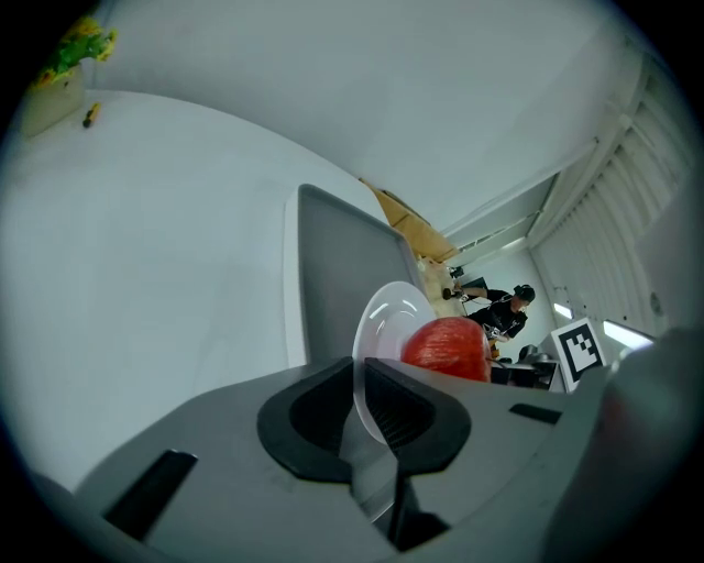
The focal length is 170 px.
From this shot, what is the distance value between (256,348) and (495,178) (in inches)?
52.66

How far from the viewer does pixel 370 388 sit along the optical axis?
95 millimetres

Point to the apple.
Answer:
(447, 345)

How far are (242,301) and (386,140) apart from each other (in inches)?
24.84

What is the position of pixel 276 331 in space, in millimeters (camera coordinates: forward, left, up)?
(135, 68, -46)

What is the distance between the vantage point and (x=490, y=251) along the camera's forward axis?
3.270 metres

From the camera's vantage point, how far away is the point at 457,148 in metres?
0.531

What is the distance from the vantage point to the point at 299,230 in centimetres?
15.4

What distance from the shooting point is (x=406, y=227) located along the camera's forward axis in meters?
0.930

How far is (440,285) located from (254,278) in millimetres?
1726

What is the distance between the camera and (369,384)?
0.097m

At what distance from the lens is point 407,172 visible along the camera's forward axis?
0.621m

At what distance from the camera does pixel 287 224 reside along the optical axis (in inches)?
6.80

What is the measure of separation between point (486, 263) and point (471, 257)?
0.781m

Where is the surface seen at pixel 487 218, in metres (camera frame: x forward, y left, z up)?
(1.612, -1.607, 0.738)

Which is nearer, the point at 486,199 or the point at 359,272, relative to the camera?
the point at 359,272

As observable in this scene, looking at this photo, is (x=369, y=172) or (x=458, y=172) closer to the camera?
(x=369, y=172)

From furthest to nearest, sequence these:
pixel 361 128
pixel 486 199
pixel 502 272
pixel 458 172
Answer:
1. pixel 502 272
2. pixel 486 199
3. pixel 458 172
4. pixel 361 128
